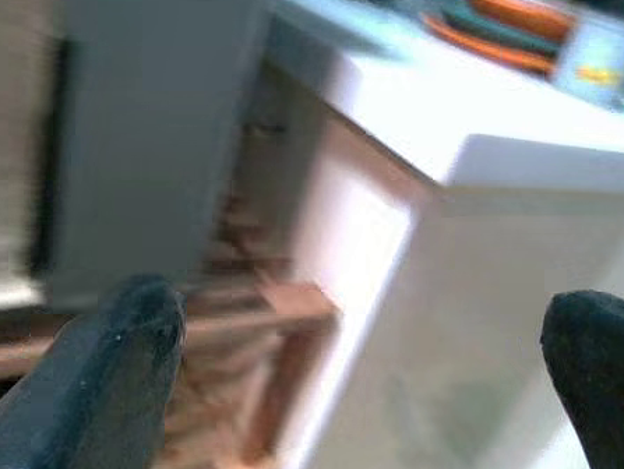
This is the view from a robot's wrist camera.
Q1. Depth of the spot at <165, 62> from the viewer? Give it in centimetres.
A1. 28.3cm

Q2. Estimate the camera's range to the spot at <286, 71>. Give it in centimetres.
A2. 47.6cm

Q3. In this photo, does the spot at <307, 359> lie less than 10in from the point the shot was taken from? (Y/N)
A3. N

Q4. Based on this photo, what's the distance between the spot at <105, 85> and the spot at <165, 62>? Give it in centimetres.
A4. 3.1cm

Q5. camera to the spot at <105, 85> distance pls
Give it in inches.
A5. 10.7in

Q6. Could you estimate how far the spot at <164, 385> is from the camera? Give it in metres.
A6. 0.093m

